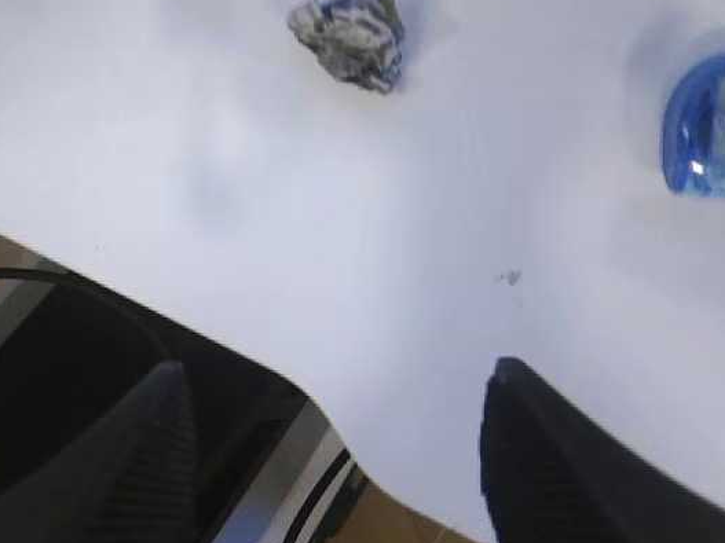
If I'm looking through this camera, how far away is the point at (275, 278), in millimeters? Answer: The depth is 246 mm.
What distance separates the point at (561, 402) from the camera, in millimeters? Answer: I'd estimate 102 mm.
Please tell me whether the point at (91, 341) or the point at (2, 179) is farther from the camera. Answer: The point at (91, 341) is more distant.
Can you tell how far the point at (705, 184) is from the camera, in millimeters? Answer: The point at (705, 184) sits about 200 mm away.
